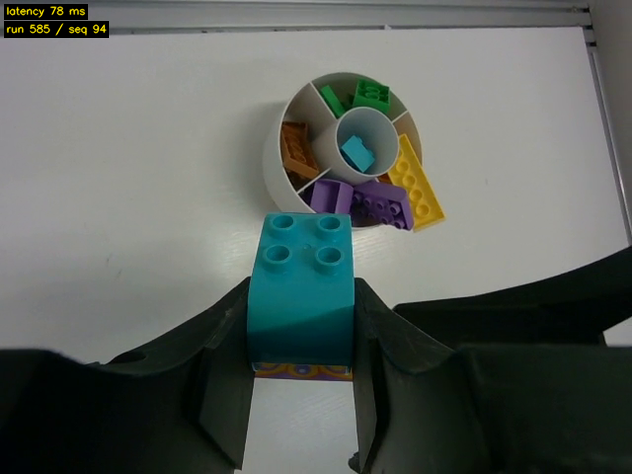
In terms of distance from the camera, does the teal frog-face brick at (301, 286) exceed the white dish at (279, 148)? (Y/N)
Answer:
N.
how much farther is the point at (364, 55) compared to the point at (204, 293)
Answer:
0.085 m.
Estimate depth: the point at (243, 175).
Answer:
0.413 m.
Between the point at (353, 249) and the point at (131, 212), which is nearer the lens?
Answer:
The point at (131, 212).
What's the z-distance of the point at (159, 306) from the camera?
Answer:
0.375 m.
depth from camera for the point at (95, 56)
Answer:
0.370 m.
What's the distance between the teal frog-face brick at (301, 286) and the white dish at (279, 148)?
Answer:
0.250 m.
